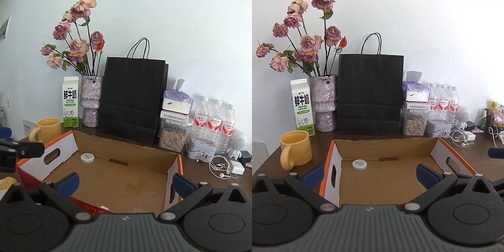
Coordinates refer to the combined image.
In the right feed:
Any idea how far the carton seen at 302,104 is from the box seen at 384,174? (in inches)
=> Roughly 15.4 in.
Looking at this photo, is the box seen at 384,174 or the surface at 402,127 farther from where the picture was taken?
=> The surface at 402,127.
I need to know: is the surface at 272,35 over 46 in from the camera? Reply YES or NO.
=> NO.
the depth at the carton seen at 302,104? (in inches)
=> Roughly 19.5 in.
How far away does the surface at 368,30 sit from the point where this was shot? (in inches)
=> Roughly 21.5 in.
